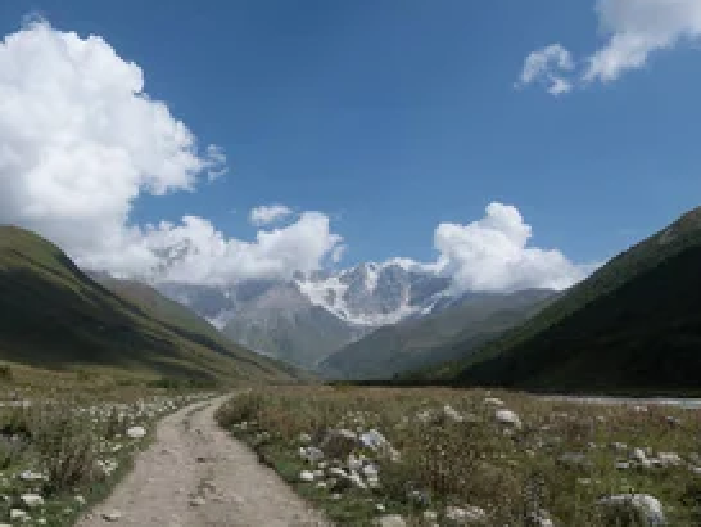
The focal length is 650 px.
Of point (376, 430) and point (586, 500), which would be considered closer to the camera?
point (586, 500)

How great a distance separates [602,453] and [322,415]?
9.99m

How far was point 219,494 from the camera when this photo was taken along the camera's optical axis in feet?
43.3

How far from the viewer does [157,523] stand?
35.0 feet

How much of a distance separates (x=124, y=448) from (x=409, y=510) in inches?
369

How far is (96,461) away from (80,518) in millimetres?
3270

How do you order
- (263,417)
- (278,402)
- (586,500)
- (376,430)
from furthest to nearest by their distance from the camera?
(278,402) > (263,417) > (376,430) > (586,500)

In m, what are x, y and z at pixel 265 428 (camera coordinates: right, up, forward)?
(-3.18, -6.08, 23.01)

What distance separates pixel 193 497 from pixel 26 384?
3707 centimetres

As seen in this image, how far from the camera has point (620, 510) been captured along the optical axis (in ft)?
38.7

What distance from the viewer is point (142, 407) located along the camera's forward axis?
33.5 metres

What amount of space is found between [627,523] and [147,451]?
1243 cm

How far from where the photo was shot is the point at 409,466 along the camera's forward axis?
14.0m

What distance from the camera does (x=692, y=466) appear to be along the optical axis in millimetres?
15772

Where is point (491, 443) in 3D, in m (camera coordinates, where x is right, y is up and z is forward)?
(3.60, -4.96, 18.23)

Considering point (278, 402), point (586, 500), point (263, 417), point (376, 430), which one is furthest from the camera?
point (278, 402)

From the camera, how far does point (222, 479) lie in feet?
48.8

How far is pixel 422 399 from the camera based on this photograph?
3090cm

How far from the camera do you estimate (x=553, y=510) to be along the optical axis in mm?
12217

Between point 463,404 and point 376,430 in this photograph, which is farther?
point 463,404

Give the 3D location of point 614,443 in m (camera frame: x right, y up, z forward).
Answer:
(6.67, -4.89, 18.54)

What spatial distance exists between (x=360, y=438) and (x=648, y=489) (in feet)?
21.9
